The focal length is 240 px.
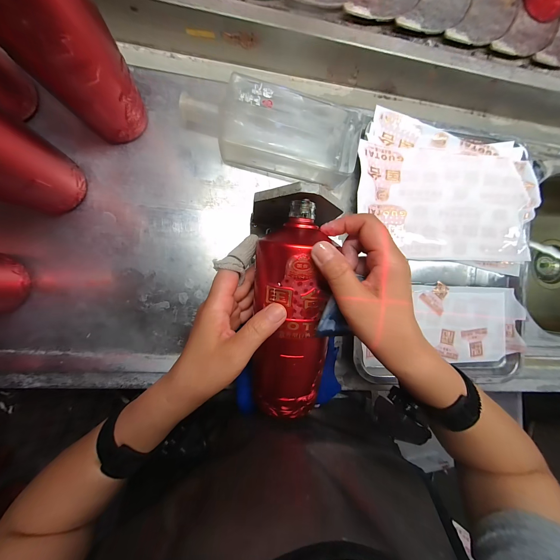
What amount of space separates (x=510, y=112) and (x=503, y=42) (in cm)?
11.6

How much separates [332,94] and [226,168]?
225 millimetres

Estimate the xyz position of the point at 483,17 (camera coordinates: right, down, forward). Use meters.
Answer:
(0.305, -0.394, 0.362)

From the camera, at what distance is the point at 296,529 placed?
163 millimetres

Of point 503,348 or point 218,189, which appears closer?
point 218,189

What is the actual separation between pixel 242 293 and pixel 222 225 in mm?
132

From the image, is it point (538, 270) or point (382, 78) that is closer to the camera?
point (382, 78)

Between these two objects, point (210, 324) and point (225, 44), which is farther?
point (225, 44)

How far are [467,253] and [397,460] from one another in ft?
1.048

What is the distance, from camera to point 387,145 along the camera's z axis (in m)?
0.356

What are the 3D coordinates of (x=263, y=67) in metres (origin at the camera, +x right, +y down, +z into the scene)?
(-0.025, -0.322, 0.365)

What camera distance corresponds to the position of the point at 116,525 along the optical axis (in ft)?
0.664

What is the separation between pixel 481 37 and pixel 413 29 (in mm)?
109

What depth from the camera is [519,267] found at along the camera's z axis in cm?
38.4

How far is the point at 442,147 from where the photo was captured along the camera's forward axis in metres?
0.373

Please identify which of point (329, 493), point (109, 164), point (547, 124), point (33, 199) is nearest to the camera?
point (329, 493)

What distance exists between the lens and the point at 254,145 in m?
0.297

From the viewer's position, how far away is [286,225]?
23.3cm

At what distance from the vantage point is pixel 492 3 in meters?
0.365

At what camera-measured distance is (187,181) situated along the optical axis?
332mm

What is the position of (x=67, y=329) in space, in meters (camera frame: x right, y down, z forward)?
(-0.271, 0.063, 0.307)

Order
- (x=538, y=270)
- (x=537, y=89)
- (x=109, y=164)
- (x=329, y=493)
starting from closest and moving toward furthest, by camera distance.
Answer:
(x=329, y=493)
(x=109, y=164)
(x=537, y=89)
(x=538, y=270)

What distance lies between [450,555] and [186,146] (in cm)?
47.8
